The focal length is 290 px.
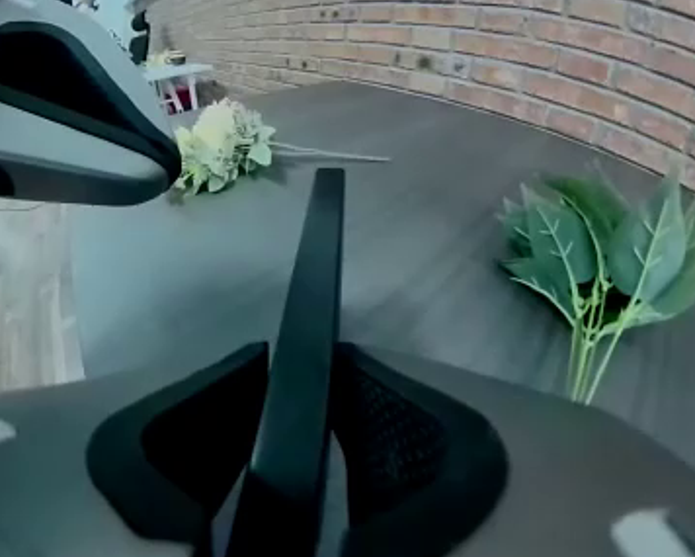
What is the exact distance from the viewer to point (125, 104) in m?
0.080

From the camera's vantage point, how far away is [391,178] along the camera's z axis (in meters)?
0.354

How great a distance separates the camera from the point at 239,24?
3.214 feet

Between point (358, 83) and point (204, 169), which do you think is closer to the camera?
point (204, 169)

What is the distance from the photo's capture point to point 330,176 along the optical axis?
0.434ft

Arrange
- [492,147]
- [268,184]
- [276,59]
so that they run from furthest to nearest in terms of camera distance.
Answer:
[276,59] → [492,147] → [268,184]

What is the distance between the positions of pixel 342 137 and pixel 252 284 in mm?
325

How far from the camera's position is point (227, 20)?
101.7cm

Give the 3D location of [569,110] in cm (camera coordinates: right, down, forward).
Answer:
(46.5, -30.5, 46.6)

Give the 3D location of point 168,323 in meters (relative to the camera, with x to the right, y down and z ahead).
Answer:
(-0.126, 0.038, 0.193)

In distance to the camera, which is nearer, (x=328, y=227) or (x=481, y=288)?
(x=328, y=227)

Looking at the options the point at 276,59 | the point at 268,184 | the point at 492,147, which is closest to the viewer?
the point at 268,184

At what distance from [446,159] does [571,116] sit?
0.352 meters

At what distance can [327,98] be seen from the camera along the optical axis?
2.029ft

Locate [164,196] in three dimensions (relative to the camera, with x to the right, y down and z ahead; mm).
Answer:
(-217, -89, 298)

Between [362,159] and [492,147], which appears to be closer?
[362,159]

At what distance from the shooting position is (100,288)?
20.2 centimetres

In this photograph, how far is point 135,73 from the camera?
0.085 meters

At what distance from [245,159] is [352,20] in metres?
0.703

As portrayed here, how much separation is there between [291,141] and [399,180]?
0.648 ft

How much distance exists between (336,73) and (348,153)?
635 millimetres

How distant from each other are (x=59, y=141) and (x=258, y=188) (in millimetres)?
266

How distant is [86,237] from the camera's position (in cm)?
23.9
